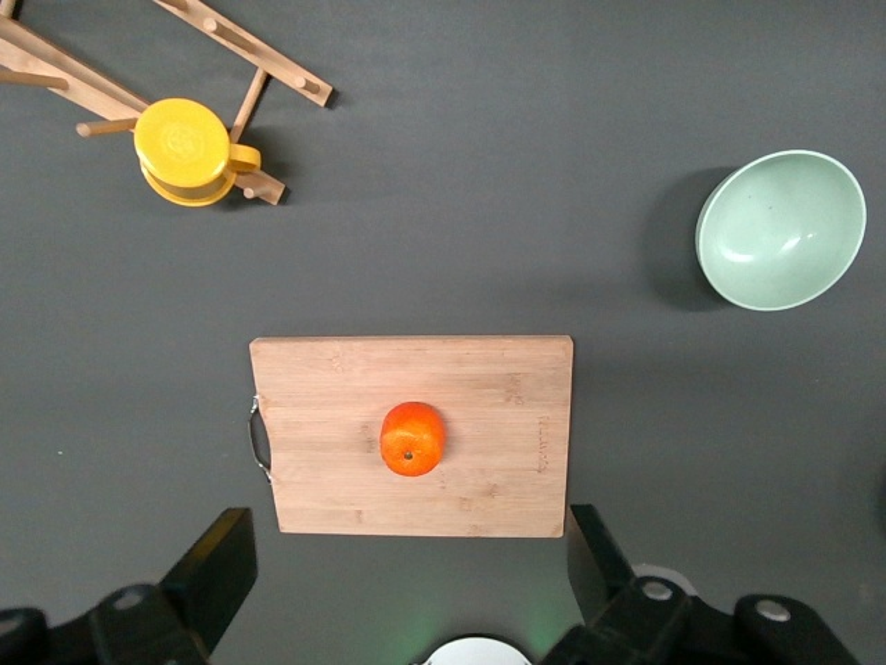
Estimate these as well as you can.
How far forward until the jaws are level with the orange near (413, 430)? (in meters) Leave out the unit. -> 0.351
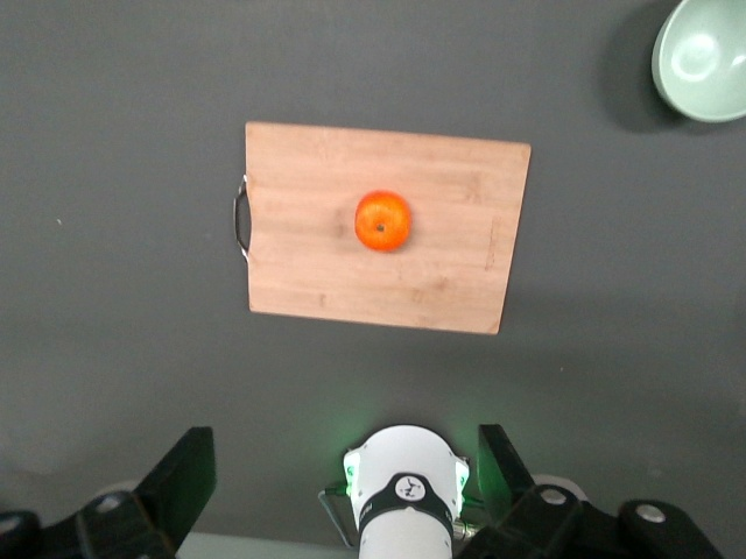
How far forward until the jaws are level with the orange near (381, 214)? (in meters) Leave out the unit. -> 0.339
